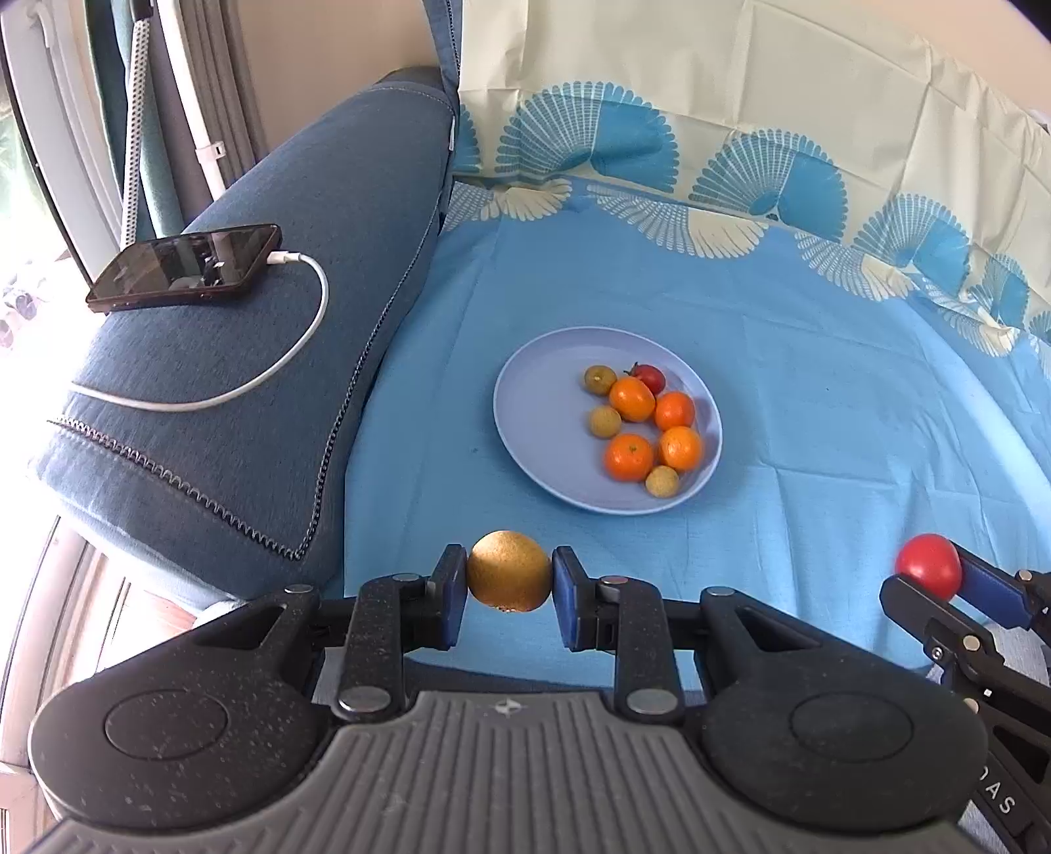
Q: If you scatter-plot the objects' pixel coordinates on matplotlib's default y-up axes without inverting them, which of the red round fruit at (655, 381) or the small yellow-brown fruit at (509, 567) is plotted higher?
A: the small yellow-brown fruit
Q: To push the small yellow-brown fruit at (509, 567) toward the phone at (184, 268), which side of the small yellow-brown fruit at (509, 567) does my hand go on, right or left, from the camera's view?
A: right
Q: To move the red round fruit at (655, 381) onto the spot of the phone at (184, 268) by the shortest path, which way does it go in the image, right or left?
A: left
